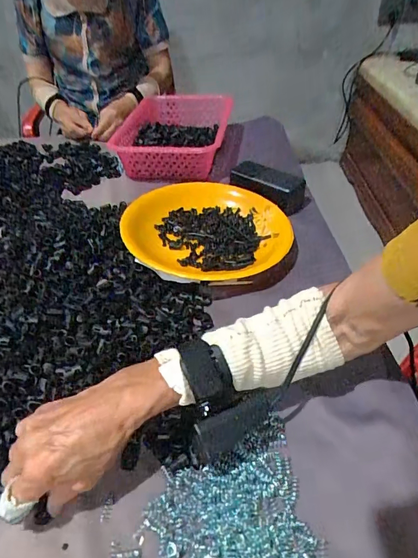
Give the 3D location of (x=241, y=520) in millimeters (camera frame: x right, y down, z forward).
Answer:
(25, 191, 300)

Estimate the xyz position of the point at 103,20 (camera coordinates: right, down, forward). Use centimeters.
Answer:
(-26.0, -63.8, 93.6)

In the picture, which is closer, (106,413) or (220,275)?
(106,413)

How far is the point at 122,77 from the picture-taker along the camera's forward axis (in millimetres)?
1004

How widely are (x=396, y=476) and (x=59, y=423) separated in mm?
277

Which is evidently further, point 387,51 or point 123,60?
point 387,51

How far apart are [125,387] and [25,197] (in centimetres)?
52.4

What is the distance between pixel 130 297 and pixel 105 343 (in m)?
0.08

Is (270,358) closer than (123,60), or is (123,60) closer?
(270,358)

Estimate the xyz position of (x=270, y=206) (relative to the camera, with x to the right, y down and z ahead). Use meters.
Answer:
(0.099, -0.117, 0.613)

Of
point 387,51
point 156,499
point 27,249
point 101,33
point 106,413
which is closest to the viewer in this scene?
point 106,413

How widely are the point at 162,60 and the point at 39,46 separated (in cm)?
35.4

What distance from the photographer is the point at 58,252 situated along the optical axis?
53.3 cm

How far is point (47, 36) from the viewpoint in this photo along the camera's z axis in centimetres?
100.7

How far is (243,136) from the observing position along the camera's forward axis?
1.03 metres

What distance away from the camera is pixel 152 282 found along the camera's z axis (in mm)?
501

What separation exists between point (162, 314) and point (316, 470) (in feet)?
0.78

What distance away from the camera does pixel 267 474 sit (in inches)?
12.99

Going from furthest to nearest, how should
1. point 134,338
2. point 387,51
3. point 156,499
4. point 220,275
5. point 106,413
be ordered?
point 387,51 → point 220,275 → point 134,338 → point 156,499 → point 106,413

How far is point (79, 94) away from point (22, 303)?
32.00 inches

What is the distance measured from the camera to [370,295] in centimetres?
30.6

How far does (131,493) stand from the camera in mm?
328

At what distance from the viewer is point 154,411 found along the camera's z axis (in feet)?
0.99
